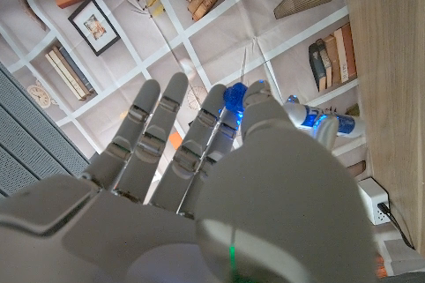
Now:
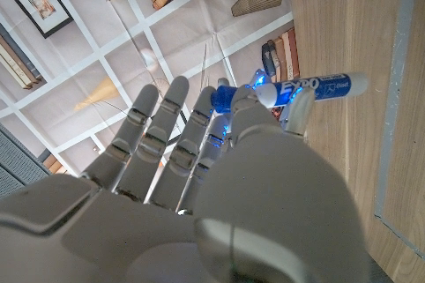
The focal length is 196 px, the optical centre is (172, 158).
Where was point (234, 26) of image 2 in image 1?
[277, 29]
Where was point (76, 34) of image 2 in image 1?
[122, 51]
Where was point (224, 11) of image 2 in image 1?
[266, 15]
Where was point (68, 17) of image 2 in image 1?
[116, 36]
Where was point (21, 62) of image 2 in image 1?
[78, 78]
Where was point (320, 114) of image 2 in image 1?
[383, 118]
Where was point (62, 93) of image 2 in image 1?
[109, 103]
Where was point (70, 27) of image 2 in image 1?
[117, 45]
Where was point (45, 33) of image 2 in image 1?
[97, 51]
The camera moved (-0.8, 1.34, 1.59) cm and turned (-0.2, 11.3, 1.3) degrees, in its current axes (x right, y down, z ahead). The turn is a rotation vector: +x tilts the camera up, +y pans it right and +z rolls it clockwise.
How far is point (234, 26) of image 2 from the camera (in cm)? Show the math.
Match in image 1: (277, 29)
Lens distortion: small, but non-square pixels can throw off triangulation
Depth: about 49.9 cm
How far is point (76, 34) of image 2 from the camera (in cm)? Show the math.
Match in image 1: (122, 51)
Lens distortion: small, but non-square pixels can throw off triangulation
Depth: about 49.9 cm
